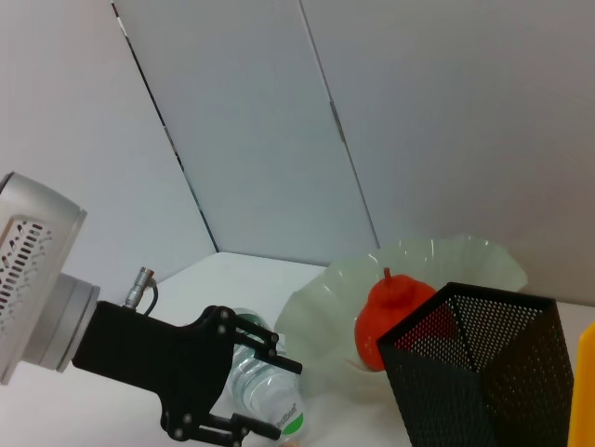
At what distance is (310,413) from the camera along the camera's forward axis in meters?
0.472

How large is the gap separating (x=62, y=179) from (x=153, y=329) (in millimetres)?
557

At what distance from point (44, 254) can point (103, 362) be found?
8.1cm

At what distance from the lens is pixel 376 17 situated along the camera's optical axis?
0.516 m

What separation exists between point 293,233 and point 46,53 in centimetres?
43.6

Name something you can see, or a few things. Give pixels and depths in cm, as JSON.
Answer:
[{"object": "bottle", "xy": [262, 397], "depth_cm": 44.0}]

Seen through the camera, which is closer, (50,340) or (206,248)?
(50,340)

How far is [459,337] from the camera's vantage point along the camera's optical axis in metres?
0.363

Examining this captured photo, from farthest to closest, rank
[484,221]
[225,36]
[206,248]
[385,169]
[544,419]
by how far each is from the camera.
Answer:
[206,248]
[225,36]
[385,169]
[484,221]
[544,419]

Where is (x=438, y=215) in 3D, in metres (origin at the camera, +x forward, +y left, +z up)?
(0.569, -0.136, 0.009)

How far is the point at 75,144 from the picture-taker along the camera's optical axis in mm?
843

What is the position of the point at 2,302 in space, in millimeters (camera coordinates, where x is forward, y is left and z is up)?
(304, 161, -41)

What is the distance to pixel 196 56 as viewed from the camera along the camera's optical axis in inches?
29.90

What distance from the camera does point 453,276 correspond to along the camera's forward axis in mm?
553

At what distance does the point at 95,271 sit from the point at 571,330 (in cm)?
67.7

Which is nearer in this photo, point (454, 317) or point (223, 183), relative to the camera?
point (454, 317)

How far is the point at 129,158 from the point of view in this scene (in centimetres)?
89.3

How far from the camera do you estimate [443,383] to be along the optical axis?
28.8 centimetres
